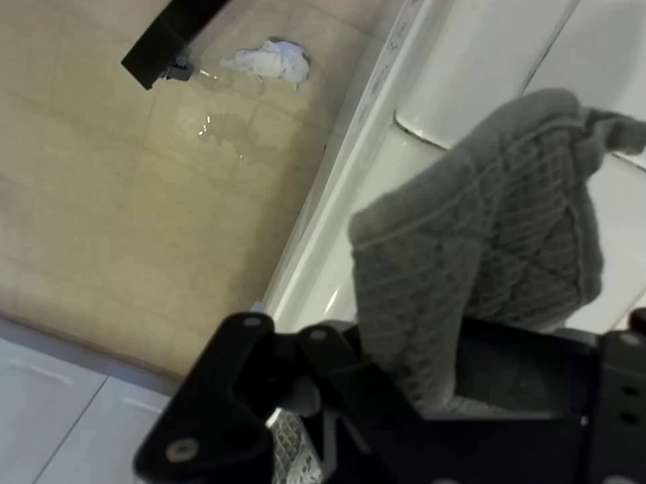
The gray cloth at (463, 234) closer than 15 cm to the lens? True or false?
true
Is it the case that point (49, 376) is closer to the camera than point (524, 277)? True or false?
false
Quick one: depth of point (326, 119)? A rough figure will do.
124 cm
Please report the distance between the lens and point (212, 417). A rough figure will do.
9 cm
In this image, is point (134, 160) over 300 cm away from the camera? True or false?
false
